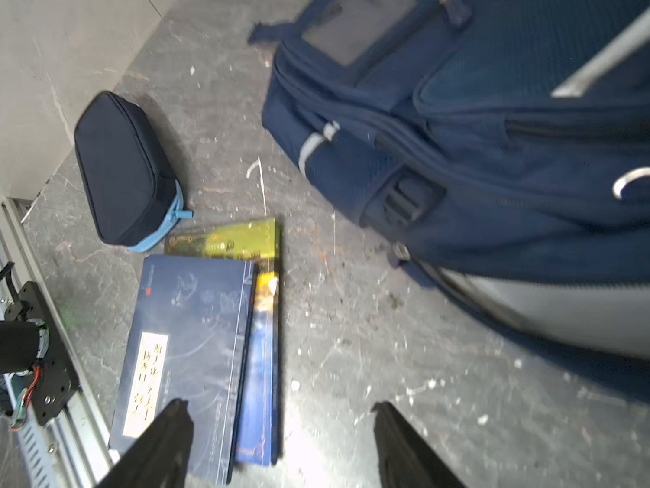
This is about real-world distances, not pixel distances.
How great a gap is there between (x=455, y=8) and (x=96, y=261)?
1.572 ft

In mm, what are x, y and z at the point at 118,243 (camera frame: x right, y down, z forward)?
(-245, -1, 314)

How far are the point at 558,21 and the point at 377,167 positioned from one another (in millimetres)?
113

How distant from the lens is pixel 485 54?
0.626ft

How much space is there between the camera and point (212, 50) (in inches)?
16.17

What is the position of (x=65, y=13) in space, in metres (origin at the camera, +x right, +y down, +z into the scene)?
(-0.414, -0.344, 0.416)

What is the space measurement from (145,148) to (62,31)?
30.7 cm

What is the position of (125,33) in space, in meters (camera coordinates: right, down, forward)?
(-0.359, -0.354, 0.483)

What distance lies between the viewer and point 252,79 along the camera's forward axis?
14.71 inches

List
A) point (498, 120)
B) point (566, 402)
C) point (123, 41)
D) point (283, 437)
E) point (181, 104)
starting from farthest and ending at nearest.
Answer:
point (123, 41) > point (181, 104) > point (283, 437) > point (566, 402) > point (498, 120)

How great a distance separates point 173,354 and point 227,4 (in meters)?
0.468

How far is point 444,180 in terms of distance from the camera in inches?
7.55

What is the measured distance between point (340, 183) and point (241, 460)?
9.38 inches

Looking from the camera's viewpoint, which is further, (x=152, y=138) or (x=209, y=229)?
(x=152, y=138)

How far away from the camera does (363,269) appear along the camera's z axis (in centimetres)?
27.6

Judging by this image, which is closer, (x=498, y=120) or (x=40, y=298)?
(x=498, y=120)

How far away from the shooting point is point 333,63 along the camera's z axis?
25.2 cm

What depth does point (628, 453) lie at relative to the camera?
0.680 feet

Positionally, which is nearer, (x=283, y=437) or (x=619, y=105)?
(x=619, y=105)

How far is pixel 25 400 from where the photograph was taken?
32.5 centimetres

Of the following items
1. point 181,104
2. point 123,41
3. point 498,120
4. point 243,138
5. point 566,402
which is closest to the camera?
point 498,120

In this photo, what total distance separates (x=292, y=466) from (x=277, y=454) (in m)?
0.016

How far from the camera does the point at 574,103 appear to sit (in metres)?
0.150
